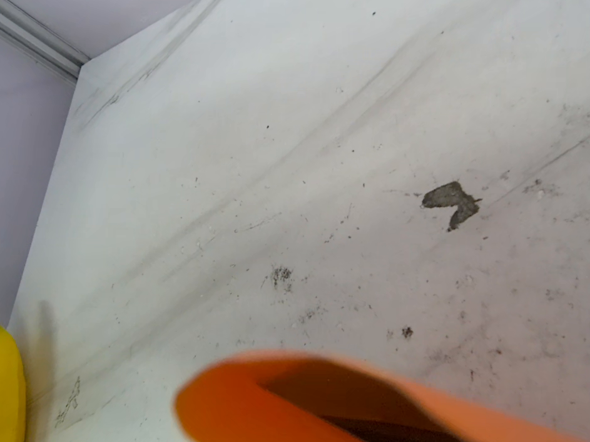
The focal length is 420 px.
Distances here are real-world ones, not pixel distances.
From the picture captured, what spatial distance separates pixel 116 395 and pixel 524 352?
31.6 cm

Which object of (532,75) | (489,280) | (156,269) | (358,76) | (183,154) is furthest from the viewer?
(183,154)

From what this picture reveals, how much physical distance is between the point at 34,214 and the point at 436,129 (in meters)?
0.542

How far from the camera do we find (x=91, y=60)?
624 mm

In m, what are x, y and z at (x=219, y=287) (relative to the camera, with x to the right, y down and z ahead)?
(-0.057, 0.048, 0.325)

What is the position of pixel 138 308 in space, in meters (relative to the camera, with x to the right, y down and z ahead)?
(-0.136, 0.073, 0.375)

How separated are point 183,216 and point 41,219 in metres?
0.278

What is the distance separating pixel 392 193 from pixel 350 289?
6.1cm

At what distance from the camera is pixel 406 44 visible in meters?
0.294

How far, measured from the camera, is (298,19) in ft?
1.225

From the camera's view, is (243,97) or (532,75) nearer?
(532,75)

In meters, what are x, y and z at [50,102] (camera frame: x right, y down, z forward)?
(-0.340, -0.154, 0.626)

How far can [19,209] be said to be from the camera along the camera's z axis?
57.2 cm

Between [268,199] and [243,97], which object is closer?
[268,199]

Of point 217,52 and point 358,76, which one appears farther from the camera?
point 217,52

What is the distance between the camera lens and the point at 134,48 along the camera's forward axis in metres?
0.552

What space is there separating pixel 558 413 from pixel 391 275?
0.338ft

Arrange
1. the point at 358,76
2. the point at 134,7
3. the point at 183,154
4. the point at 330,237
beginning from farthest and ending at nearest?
the point at 134,7, the point at 183,154, the point at 358,76, the point at 330,237

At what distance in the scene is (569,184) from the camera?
7.99 inches

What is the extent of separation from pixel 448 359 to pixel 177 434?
0.665 feet

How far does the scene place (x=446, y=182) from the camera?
9.53 inches

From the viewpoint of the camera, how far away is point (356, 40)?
0.323 metres

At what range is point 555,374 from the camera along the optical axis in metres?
0.179
